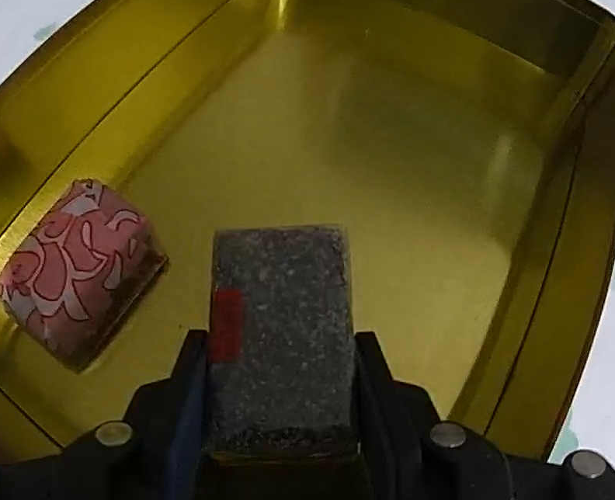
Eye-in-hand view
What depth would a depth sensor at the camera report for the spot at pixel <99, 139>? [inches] 6.7
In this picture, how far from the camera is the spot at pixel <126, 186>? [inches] 6.5
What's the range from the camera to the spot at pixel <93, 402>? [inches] 5.3
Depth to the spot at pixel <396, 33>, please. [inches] 8.0
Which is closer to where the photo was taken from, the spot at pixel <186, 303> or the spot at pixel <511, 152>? spot at pixel <186, 303>
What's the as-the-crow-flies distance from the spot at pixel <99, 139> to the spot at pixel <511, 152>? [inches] 6.5
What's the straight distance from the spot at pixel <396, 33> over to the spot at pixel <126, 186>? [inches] 5.4
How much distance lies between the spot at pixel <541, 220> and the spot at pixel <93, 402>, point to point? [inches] 6.7
